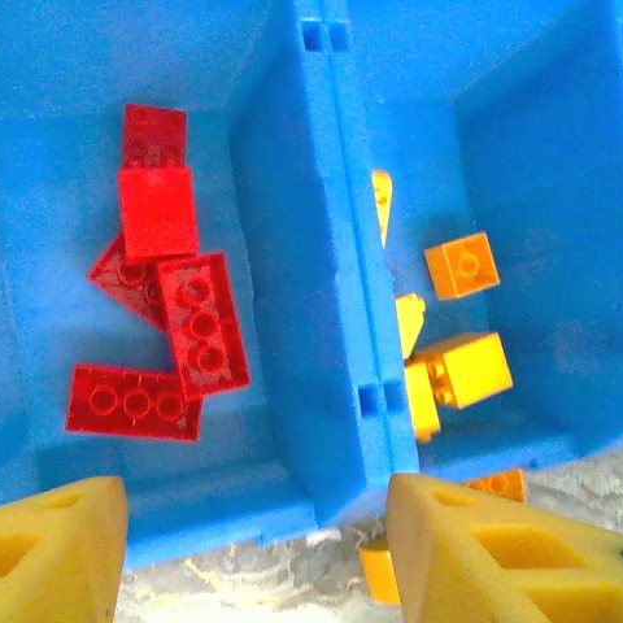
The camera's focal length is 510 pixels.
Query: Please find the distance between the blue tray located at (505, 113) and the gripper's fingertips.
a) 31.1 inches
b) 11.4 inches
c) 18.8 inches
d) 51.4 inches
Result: b) 11.4 inches
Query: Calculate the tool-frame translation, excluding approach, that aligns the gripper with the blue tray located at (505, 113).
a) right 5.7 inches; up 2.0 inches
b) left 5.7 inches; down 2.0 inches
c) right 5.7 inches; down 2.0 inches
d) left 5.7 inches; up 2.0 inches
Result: a) right 5.7 inches; up 2.0 inches
